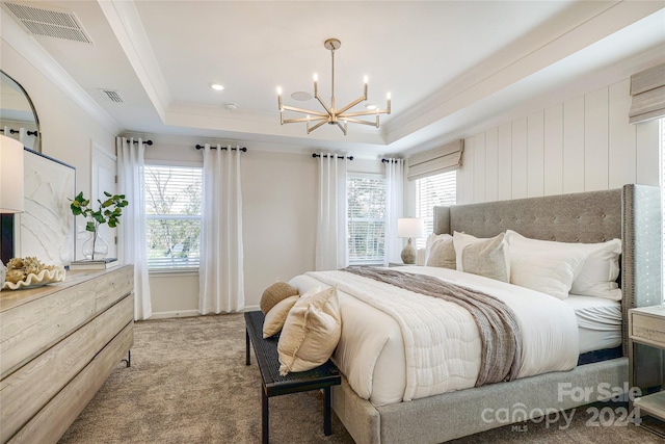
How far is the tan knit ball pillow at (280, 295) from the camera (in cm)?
277.0
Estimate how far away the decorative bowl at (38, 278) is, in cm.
169.3
